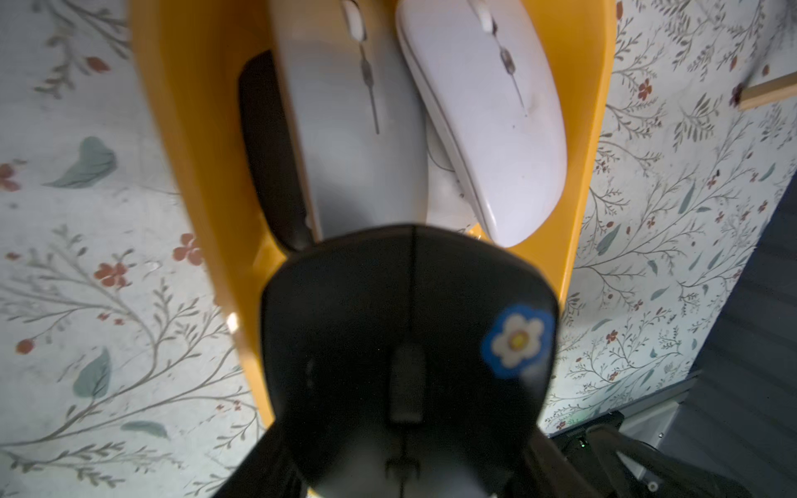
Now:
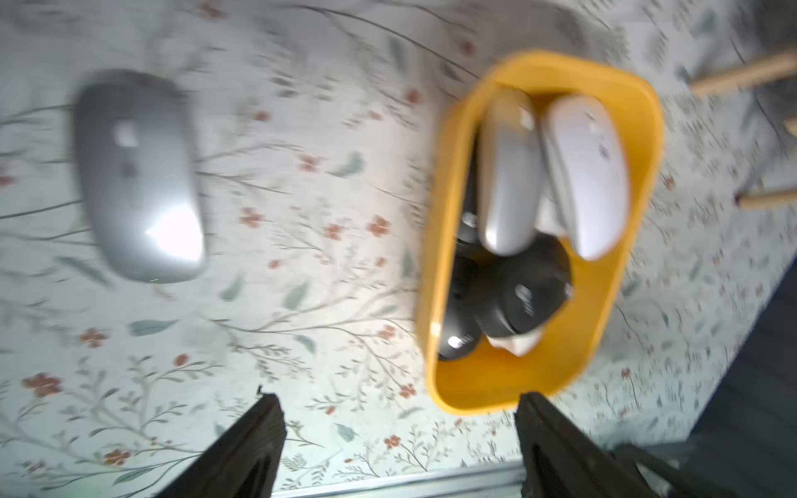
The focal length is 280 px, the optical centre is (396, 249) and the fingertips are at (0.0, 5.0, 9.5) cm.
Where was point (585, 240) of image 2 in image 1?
[498, 219]
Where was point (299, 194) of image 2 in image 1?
[9, 232]
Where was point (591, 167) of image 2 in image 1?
[488, 93]
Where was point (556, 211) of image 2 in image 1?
[454, 183]
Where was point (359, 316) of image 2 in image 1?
[217, 375]
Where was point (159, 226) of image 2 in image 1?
out of view
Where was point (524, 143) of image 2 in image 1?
[360, 69]
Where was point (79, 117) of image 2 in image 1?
out of view
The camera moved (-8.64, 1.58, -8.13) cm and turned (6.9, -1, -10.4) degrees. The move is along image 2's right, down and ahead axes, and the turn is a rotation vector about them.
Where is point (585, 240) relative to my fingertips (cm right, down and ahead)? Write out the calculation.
Match in image 1: (498, 219)
Lens distortion: small
Without the rotation = (498, 219) rotated by (-6.9, 1, 10.4) degrees = (504, 272)
Disparity in x = 504 − 585 = -81 px
Pixels from centre = 504 − 396 = 108 px
Depth = (focal length × move right − pixels from centre × move ahead) ÷ disparity = (280 × (-8.64) − 108 × (-8.13)) ÷ (-81) = (-2419.2 − (-878.04)) ÷ (-81) = -1541.16 ÷ (-81) = 19.0 cm
Right of the camera = (x − centre x) × depth ÷ focal length = (585 − 396) × 19.0 ÷ 280 = 12.8 cm
Down from the camera = (y − centre y) × depth ÷ focal length = (240 − 249) × 19.0 ÷ 280 = -0.6 cm
Offset = (right, down, depth) − fingertips = (12.8, -0.6, 19.0) − (0.0, 5.0, 9.5) = (12.8, -5.6, 9.5) cm
Would the fingertips close on that exact spot? no
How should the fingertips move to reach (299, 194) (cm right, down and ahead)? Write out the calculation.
Match in image 1: (9, 232)
Lens distortion: small
Without the rotation = (9, 232) rotated by (-6.9, 1, 10.4) degrees = (34, 199)
Disparity in x = 34 − 299 = -265 px
Pixels from centre = 34 − 396 = -362 px
Depth = (focal length × move right − pixels from centre × move ahead) ÷ disparity = (280 × (-8.64) − (-362) × (-8.13)) ÷ (-265) = (-2419.2 − 2943.06) ÷ (-265) = -5362.26 ÷ (-265) = 20.2 cm
Right of the camera ≈ -7.1 cm
Down from the camera ≈ -3.7 cm
Offset = (right, down, depth) − fingertips = (-7.1, -3.7, 20.2) − (0.0, 5.0, 9.5) = (-7.1, -8.7, 10.7) cm
Would the fingertips close on that exact spot? no
